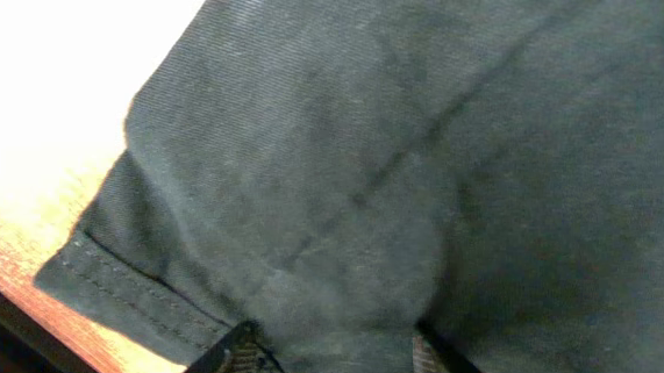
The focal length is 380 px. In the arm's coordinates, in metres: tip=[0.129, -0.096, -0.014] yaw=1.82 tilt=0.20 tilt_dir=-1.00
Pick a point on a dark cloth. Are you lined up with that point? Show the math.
Dark cloth: at (406, 160)
Where the gripper would land: (335, 341)
Gap right in the picture ≈ 0.013 m
Gap up in the picture ≈ 0.049 m
Picture right, in the arm's axes = (cos(yaw), sin(yaw)) = (cos(1.82), sin(1.82)) = (-0.247, 0.969)
Picture up, in the arm's axes = (-sin(yaw), cos(yaw)) = (-0.969, -0.247)
Move = gap right × picture right + gap up × picture up = 0.013 × (-0.247, 0.969) + 0.049 × (-0.969, -0.247) = (-0.051, 0.000) m
Target = tip + move = (0.129, -0.096) + (-0.051, 0.000) = (0.078, -0.096) m
Distance to move = √((-0.051)² + 0.000²) = 0.051 m
Lined up (within 0.02 m)? 0.051 ≥ 0.02, so no
